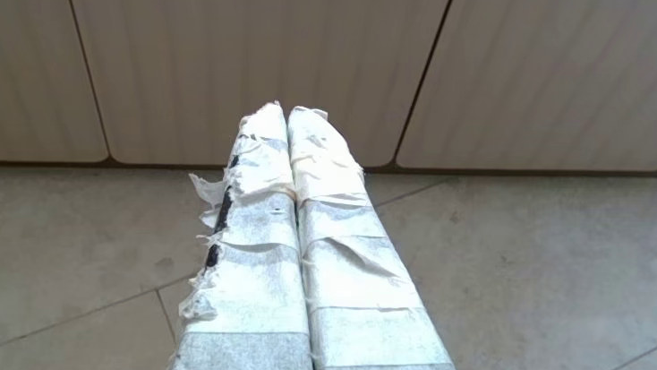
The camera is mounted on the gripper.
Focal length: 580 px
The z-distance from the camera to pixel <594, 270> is 91.2 centimetres.
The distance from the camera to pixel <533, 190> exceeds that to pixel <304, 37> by 30.0 centimetres.
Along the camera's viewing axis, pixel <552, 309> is 86.4 centimetres out.
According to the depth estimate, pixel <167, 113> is 76.7 centimetres from the camera.
